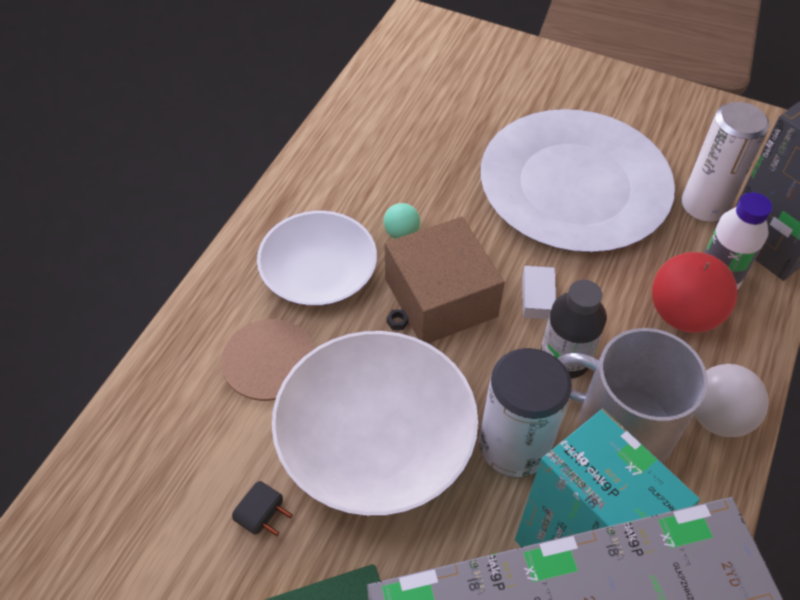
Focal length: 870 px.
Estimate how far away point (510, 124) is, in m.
1.033
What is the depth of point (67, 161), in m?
2.250
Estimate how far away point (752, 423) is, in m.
0.773
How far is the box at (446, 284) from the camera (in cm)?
87.0
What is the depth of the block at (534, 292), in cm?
89.8
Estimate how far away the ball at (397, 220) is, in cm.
91.8
